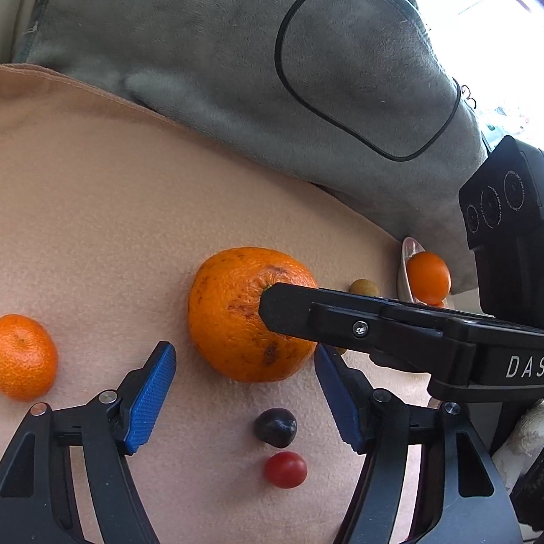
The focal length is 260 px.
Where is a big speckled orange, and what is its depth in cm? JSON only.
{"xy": [229, 333], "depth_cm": 10.3}
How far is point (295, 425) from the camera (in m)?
0.128
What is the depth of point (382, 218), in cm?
25.6
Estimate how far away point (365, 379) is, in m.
0.082
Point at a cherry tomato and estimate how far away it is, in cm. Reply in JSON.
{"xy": [285, 471], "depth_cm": 11.3}
